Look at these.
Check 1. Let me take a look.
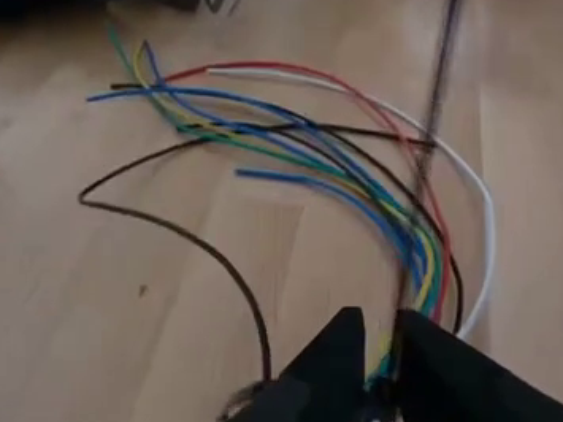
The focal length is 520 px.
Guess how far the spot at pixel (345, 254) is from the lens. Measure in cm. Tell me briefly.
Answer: Roughly 22.8cm from the viewpoint.
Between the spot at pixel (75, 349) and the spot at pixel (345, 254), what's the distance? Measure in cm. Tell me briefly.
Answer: About 11.6cm apart.
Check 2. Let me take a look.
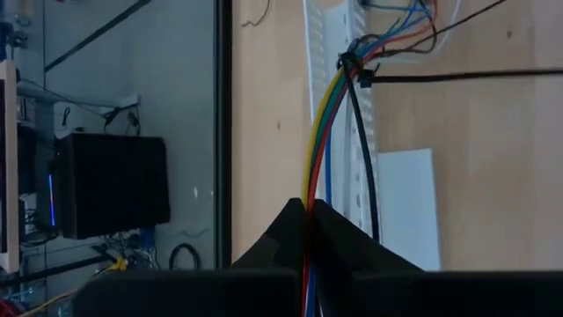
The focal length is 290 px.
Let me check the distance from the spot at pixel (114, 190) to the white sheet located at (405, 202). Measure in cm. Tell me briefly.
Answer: About 190.7cm, straight-line.
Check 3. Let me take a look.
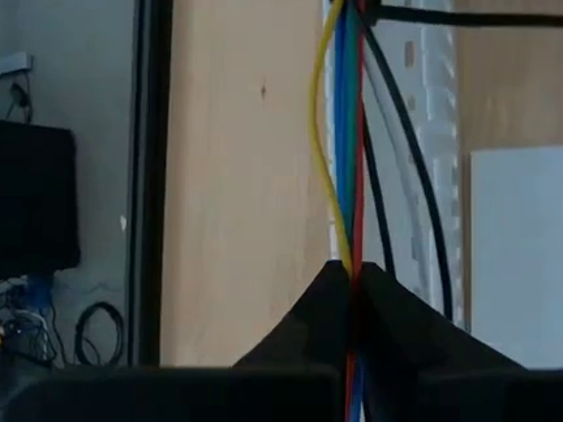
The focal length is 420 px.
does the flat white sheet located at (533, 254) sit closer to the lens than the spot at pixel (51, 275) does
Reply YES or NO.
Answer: YES
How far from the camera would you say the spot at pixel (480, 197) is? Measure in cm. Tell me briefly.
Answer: I'd estimate 19.3cm.
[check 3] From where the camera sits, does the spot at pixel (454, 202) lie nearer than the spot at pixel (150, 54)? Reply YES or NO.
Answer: YES
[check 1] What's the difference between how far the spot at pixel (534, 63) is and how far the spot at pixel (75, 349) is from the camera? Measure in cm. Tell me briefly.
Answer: Looks like 11.4cm.
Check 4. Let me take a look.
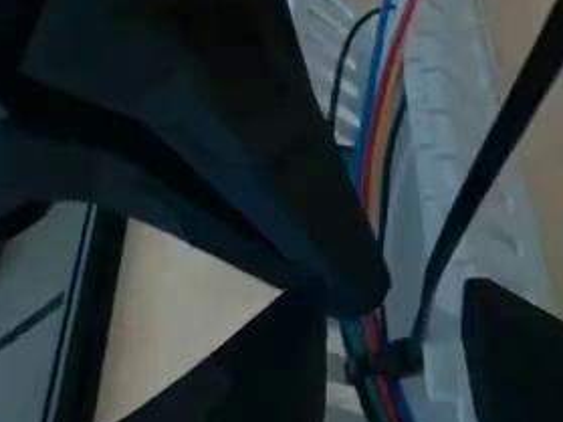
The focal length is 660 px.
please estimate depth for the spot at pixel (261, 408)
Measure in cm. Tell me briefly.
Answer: It's roughly 6.4cm from the lens.
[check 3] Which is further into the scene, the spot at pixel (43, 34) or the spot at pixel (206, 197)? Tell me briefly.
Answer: The spot at pixel (43, 34) is further.
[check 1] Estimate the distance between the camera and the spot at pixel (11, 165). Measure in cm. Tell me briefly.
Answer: I'd say 27.9cm.
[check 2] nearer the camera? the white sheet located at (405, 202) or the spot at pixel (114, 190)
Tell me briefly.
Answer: Going with the white sheet located at (405, 202).
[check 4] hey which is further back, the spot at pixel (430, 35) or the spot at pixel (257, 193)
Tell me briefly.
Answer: I think the spot at pixel (430, 35).
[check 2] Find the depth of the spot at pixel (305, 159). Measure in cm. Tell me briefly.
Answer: Maybe 34.8cm.
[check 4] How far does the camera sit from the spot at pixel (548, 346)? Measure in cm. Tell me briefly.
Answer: It's 7.6cm away.
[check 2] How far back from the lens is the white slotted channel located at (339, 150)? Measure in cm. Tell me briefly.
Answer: Close to 30.7cm.
